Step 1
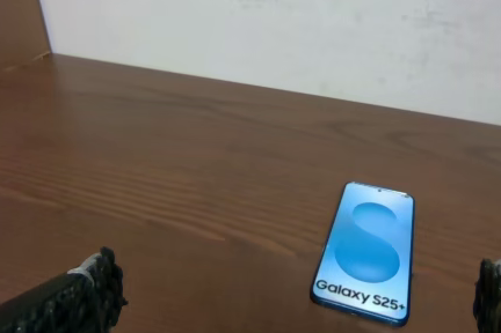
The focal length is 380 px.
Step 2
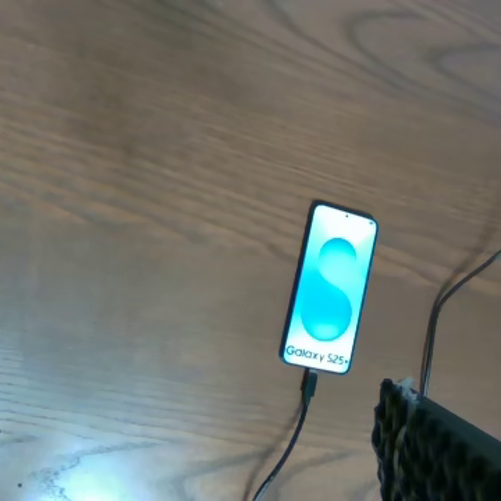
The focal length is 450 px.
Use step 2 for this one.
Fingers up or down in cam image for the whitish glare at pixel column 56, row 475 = down
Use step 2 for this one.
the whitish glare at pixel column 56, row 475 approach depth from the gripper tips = 18.5cm
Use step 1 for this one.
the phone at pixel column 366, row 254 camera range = 32.2cm
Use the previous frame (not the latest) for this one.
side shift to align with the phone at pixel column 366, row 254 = right by 5.6cm
